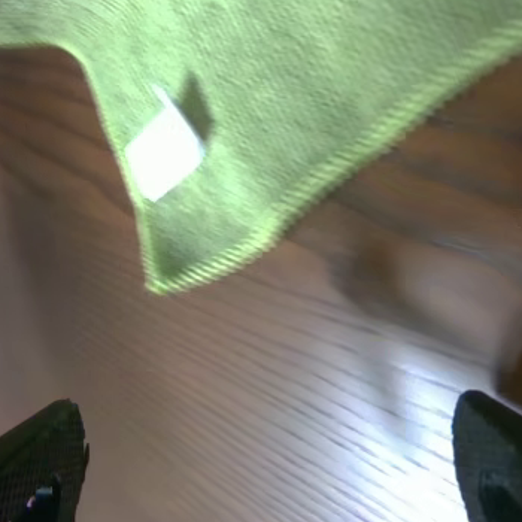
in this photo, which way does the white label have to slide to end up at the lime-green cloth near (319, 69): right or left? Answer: Right
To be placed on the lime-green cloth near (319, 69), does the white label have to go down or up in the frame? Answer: Up
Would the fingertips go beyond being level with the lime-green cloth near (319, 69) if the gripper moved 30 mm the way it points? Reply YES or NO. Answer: NO
